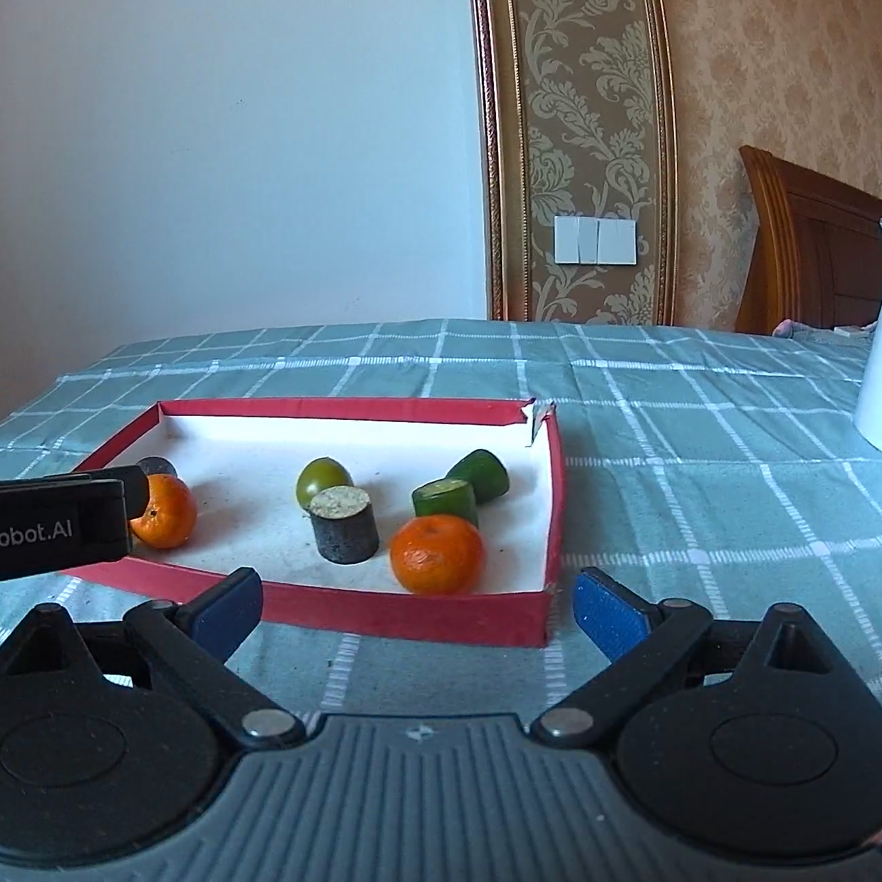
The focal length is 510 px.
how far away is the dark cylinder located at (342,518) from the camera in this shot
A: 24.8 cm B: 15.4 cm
A
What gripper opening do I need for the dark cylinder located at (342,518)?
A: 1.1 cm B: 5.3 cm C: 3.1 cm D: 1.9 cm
C
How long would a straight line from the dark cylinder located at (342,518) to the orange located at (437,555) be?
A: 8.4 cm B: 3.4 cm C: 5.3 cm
C
